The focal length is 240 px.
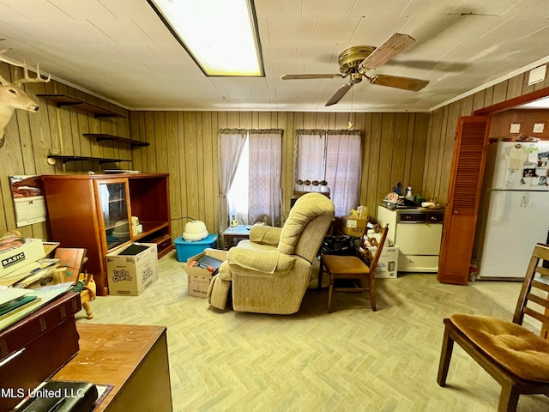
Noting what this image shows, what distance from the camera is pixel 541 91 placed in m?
1.96

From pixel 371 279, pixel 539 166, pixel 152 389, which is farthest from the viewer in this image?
pixel 539 166

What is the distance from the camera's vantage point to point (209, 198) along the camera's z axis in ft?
12.9

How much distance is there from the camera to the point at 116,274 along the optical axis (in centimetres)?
250

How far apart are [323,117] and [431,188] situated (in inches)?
76.2

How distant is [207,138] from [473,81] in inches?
135

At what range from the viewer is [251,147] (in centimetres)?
371

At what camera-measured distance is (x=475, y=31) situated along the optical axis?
1.59 metres

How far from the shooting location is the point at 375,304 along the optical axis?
7.65 ft

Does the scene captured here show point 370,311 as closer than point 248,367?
No

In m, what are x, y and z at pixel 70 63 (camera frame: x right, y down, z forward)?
(-1.87, -1.31, 2.18)

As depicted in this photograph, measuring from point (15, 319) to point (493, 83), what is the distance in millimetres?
3782

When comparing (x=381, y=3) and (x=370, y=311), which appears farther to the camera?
(x=370, y=311)

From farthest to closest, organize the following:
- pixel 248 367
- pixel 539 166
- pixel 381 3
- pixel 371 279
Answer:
pixel 539 166 > pixel 371 279 > pixel 248 367 > pixel 381 3

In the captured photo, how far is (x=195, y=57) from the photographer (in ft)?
6.52

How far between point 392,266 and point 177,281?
2.68 m

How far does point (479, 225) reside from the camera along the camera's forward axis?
2.93 m

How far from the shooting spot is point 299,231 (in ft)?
6.36

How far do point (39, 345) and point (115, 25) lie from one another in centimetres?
188

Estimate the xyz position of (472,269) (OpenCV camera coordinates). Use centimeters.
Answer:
(243, 78, 292)

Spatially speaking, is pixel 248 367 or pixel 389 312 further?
pixel 389 312

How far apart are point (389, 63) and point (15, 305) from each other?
270 cm

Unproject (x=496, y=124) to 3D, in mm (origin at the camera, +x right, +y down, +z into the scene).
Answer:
(2682, -991, 2867)
